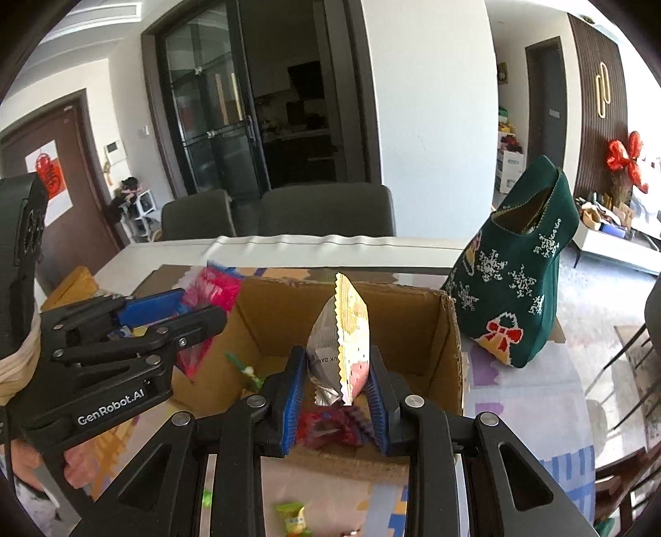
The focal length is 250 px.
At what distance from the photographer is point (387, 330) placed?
240mm

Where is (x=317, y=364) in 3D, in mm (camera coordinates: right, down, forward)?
(-7, 33, 102)

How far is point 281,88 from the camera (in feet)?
8.415

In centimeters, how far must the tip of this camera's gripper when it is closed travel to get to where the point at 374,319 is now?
11.1

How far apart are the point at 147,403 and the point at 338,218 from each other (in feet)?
1.911

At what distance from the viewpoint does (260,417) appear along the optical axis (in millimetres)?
70

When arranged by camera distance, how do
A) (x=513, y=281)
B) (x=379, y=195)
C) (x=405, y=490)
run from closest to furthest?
1. (x=405, y=490)
2. (x=513, y=281)
3. (x=379, y=195)

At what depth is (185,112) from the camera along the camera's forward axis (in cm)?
122.2

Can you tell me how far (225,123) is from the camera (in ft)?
4.109

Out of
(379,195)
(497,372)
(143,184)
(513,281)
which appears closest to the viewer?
(513,281)

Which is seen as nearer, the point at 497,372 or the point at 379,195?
the point at 497,372

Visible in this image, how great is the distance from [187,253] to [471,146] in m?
1.240

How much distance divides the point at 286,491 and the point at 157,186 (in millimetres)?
2113

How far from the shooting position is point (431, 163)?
105.4 cm

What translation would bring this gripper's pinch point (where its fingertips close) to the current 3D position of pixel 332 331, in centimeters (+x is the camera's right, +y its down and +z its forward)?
(-0.2, -1.8, -3.2)

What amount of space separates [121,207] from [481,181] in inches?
97.57

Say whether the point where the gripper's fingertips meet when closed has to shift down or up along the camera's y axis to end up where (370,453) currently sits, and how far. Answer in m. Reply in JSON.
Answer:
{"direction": "down", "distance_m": 0.139}

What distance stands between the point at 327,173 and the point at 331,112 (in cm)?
186.5

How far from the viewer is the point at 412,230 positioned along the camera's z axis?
4.304ft

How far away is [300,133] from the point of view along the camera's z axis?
9.205 feet

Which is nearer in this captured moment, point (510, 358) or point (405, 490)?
point (405, 490)

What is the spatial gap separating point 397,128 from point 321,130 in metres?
2.130

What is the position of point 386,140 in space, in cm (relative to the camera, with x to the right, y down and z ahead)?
(24.5, -67.4, 103.7)

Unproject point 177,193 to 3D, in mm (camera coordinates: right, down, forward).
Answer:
(-1169, -676, 1543)

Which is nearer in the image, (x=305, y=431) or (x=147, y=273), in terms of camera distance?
(x=305, y=431)

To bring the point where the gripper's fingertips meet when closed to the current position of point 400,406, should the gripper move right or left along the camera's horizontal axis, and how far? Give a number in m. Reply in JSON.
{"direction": "right", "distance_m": 0.020}

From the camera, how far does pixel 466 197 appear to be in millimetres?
1113
